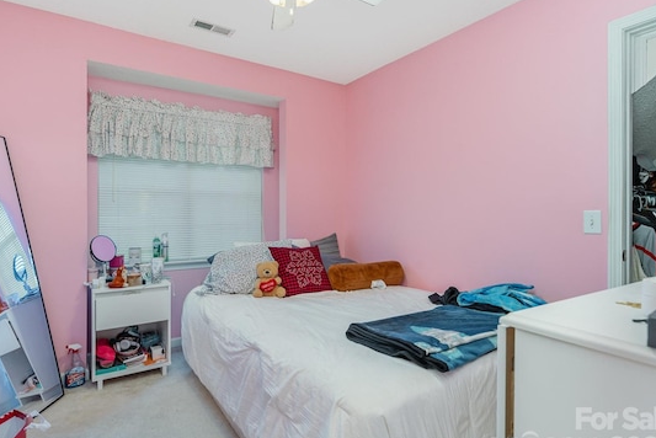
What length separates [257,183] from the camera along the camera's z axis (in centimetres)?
360

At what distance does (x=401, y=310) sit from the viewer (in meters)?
2.26

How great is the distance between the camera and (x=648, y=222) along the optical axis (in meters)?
2.05

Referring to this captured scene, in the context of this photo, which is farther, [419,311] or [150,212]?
[150,212]

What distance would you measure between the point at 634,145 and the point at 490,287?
109 cm

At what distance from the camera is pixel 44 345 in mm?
2243

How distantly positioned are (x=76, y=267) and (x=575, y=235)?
324cm

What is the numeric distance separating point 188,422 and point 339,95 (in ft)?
10.4

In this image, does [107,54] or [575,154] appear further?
[107,54]

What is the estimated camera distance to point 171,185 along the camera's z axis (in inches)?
124

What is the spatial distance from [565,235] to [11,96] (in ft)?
11.7

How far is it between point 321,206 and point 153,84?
188 centimetres

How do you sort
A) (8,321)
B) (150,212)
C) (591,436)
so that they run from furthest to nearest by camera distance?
(150,212)
(8,321)
(591,436)

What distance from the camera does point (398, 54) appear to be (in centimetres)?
307

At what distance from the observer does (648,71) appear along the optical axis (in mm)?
1946

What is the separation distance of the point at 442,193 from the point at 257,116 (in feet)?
6.23

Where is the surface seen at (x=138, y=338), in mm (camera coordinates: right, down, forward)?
(-1451, 917, 2661)

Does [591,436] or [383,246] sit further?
[383,246]

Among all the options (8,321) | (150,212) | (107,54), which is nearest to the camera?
(8,321)

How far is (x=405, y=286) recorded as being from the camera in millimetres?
3094

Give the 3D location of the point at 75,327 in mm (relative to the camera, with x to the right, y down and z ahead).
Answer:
(-1811, 782, 2472)

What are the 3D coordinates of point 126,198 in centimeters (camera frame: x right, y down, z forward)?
(-171, -17, 293)

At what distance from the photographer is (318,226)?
3.63m
